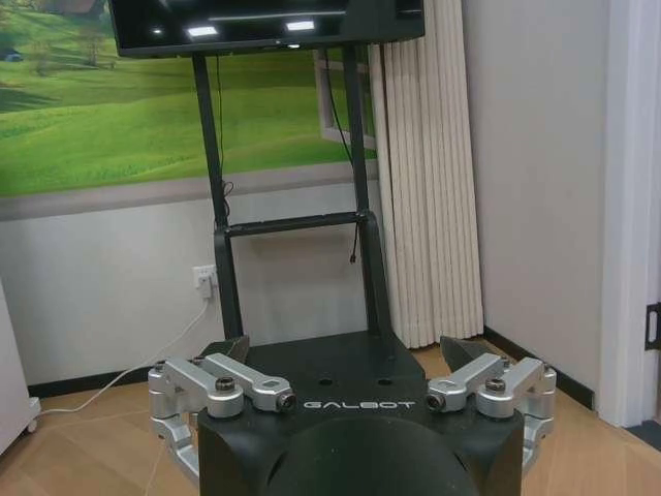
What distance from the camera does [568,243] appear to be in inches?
45.78

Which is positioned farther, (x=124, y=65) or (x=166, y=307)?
(x=166, y=307)

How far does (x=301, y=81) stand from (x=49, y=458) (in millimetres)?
1486

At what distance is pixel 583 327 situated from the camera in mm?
1152

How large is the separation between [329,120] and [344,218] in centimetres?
45.7

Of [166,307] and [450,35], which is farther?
[166,307]

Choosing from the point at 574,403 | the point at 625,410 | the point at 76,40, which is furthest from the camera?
the point at 76,40

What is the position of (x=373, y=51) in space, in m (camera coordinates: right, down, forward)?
(0.171, -0.720, 1.442)

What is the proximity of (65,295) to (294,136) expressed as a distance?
105.1cm

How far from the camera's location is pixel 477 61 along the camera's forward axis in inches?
57.25

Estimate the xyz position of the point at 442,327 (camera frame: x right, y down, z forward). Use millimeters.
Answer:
(468, 303, 1614)

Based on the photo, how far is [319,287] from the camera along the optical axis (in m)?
1.669

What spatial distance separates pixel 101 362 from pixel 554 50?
1864mm

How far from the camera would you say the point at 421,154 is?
1.505 metres

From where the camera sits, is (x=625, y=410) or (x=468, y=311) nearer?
(x=625, y=410)

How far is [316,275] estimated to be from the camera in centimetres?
165.8

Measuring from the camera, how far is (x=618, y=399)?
3.467 ft

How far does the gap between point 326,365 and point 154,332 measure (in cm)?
70.4

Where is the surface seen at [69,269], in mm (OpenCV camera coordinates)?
(-953, 66, 1490)

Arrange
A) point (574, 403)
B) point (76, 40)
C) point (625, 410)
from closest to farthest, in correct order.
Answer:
point (625, 410) < point (574, 403) < point (76, 40)

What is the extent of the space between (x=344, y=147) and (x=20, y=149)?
1.159 metres

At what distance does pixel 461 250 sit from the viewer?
1581 mm

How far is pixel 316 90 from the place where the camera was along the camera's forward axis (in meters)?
1.536
